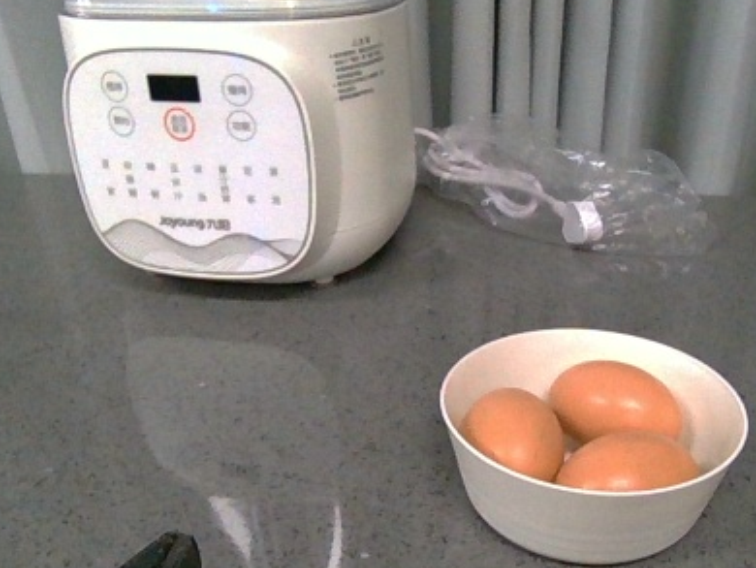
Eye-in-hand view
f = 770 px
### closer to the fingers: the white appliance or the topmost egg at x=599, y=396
the topmost egg

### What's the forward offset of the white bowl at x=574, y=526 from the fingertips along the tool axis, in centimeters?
13.4 centimeters

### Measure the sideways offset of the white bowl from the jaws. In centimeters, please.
right 4.0 centimeters

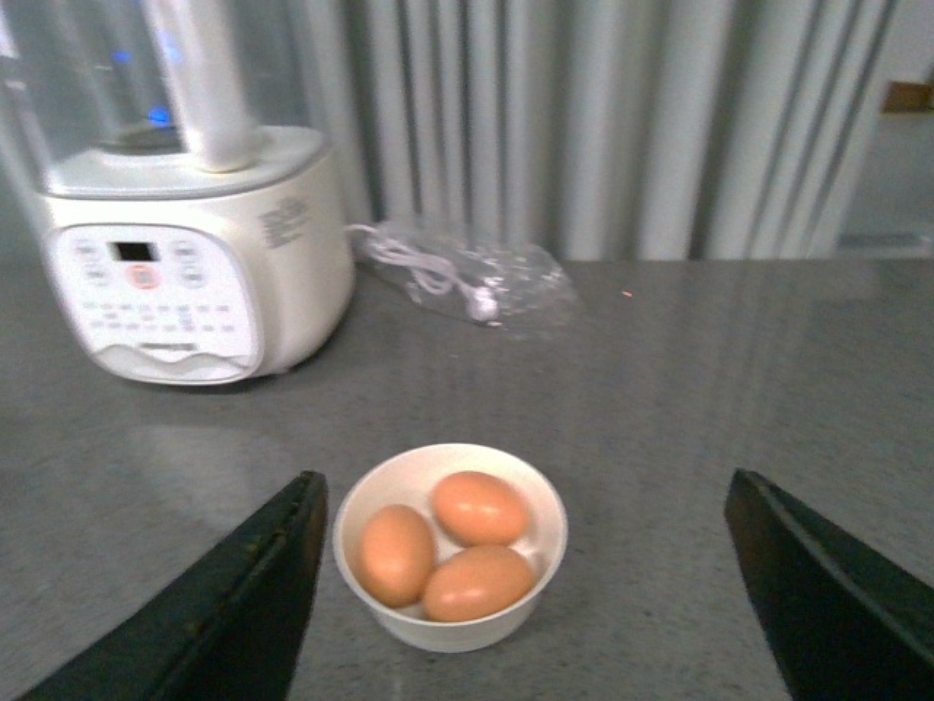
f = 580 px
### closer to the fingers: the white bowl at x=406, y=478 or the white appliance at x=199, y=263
the white bowl

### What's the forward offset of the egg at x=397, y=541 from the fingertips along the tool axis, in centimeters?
13.7 centimeters

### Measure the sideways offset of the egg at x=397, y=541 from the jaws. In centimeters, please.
left 4.5 centimeters

